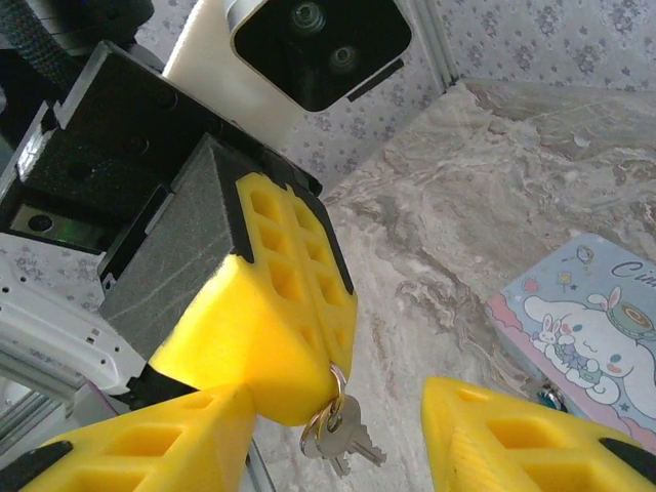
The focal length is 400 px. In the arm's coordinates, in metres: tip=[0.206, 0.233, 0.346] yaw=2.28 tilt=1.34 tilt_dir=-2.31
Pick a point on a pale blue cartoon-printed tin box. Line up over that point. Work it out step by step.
Pale blue cartoon-printed tin box: at (584, 328)
Spot straight below the gripper: (333, 397)
Gap right in the picture ≈ 0.104 m
Gap up in the picture ≈ 0.153 m
Picture right, in the arm's axes = (cos(yaw), sin(yaw)) = (cos(2.28), sin(2.28)) = (-0.651, 0.759)
Picture up, in the arm's axes = (-sin(yaw), cos(yaw)) = (-0.759, -0.651)
Move = gap right · picture right + gap up · picture up = 0.104 · (-0.651, 0.759) + 0.153 · (-0.759, -0.651) = (-0.184, -0.021) m
New position = tip + move = (0.206, 0.233) + (-0.184, -0.021) = (0.022, 0.212) m
Length of the move = √((-0.184)² + (-0.021)²) = 0.185 m
Lined up already (within 0.02 m)? 0.185 ≥ 0.02, so no
